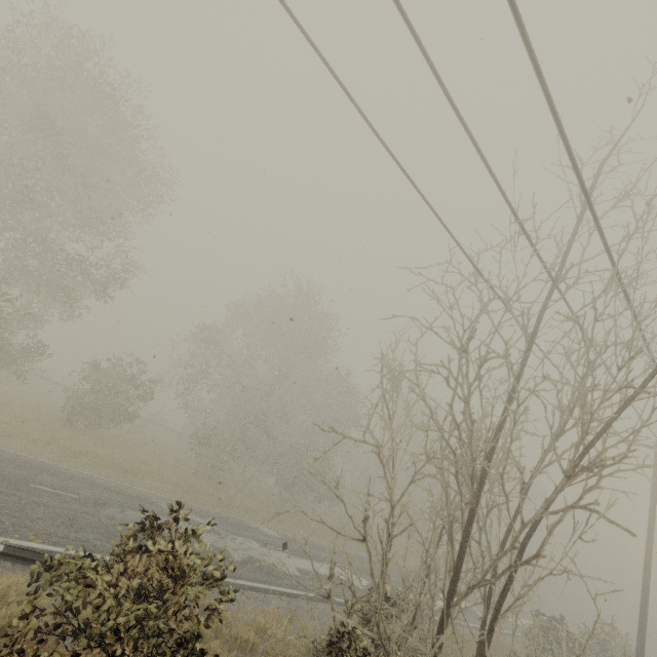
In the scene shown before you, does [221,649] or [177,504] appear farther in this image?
[221,649]

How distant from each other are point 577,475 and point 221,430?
24.3 metres

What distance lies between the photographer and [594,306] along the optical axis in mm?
6320

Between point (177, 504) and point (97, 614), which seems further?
point (177, 504)

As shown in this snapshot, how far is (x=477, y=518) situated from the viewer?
7.11 meters

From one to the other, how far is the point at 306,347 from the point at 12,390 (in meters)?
21.6

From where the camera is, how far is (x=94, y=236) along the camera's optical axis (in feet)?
57.9

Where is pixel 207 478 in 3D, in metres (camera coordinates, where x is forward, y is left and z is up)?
(23.42, 8.60, -10.72)

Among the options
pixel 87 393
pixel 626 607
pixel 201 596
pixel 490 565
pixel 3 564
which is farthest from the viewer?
pixel 626 607

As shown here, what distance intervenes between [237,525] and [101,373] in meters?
13.6

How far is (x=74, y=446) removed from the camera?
1634cm

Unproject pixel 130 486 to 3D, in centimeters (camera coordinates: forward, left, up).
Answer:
(1570, 945, -753)

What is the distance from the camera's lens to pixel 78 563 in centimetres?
502

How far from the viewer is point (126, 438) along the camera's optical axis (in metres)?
25.2

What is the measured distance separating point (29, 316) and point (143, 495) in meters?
15.0

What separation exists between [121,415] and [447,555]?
74.1 ft

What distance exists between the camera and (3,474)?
10.8m

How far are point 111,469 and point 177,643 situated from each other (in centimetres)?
1602

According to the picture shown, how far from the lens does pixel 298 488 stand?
86.9 feet

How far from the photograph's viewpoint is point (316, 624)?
1135cm

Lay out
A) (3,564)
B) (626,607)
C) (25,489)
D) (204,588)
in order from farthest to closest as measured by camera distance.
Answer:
1. (626,607)
2. (25,489)
3. (3,564)
4. (204,588)

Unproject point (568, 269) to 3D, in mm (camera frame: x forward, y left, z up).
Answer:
(8617, -6288, 1548)

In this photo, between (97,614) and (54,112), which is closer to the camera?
(97,614)
